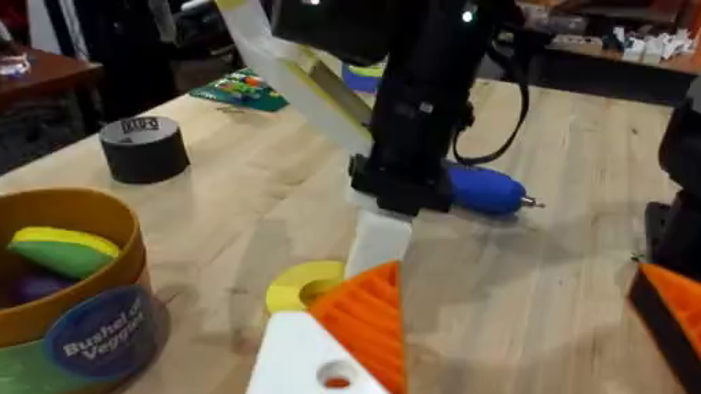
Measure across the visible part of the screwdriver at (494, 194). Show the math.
Physical size ~ 4.6 cm
Opposite edges: (493, 215), (497, 171)
Size in the image = sqrt((497 - 493)**2 + (215 - 171)**2) = 44 px
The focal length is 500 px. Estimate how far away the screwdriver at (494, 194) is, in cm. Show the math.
Depth = focal length * physical size / size in the image = 500 * 4.6 / 44 = 52.3 cm
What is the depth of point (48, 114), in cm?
304.6
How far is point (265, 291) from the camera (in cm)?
43.1
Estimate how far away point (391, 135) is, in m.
0.30
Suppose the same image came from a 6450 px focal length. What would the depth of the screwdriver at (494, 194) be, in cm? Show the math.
Depth = focal length * physical size / size in the image = 6450 * 4.6 / 44 = 674.3 cm
